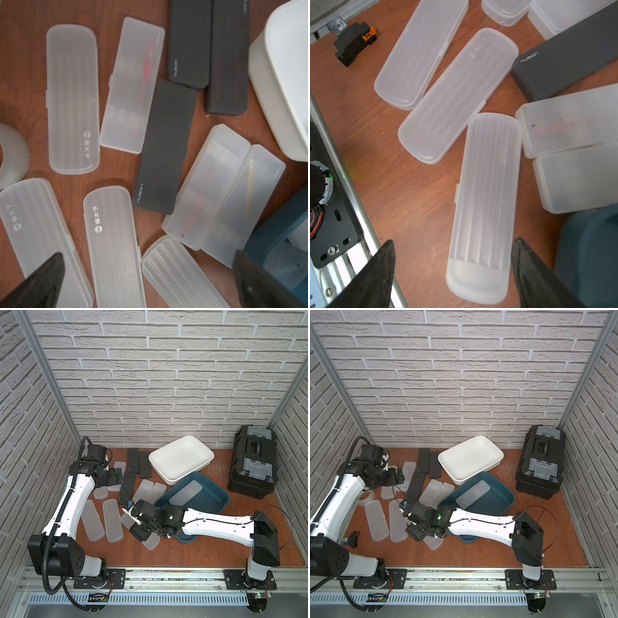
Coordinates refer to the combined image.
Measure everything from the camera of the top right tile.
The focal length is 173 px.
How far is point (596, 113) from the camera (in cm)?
22.9
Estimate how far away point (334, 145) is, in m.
0.273
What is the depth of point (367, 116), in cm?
27.8
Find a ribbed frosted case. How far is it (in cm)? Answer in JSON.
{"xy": [487, 187], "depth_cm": 23.7}
